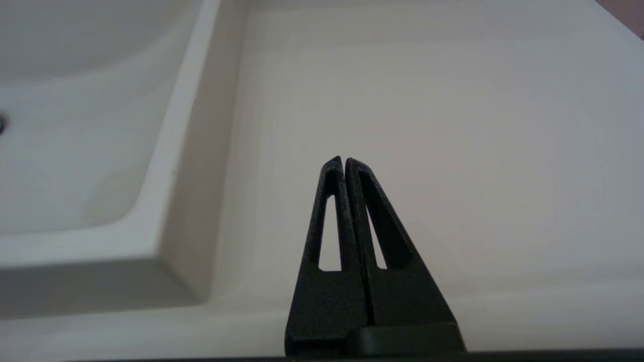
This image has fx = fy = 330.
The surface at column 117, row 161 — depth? roughly 15.7 in
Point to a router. This photo doesn't show any router.
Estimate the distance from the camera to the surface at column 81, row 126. roughly 17.4 in
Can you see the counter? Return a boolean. true
